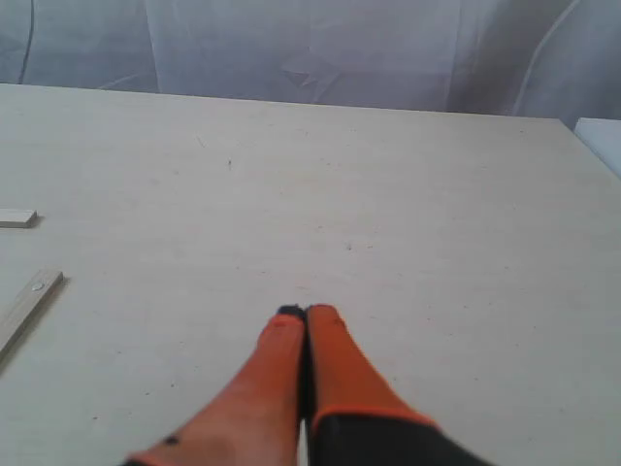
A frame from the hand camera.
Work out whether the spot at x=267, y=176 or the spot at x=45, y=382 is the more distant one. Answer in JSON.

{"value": "spot at x=267, y=176"}

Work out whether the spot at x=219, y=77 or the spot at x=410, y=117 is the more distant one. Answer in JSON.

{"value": "spot at x=219, y=77"}

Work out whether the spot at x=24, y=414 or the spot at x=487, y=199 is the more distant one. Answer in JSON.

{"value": "spot at x=487, y=199"}

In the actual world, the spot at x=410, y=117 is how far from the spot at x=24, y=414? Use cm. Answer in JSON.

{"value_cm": 54.5}

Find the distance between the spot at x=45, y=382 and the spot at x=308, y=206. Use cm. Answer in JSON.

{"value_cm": 26.0}

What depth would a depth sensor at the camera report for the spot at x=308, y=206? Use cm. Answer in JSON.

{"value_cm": 46.7}

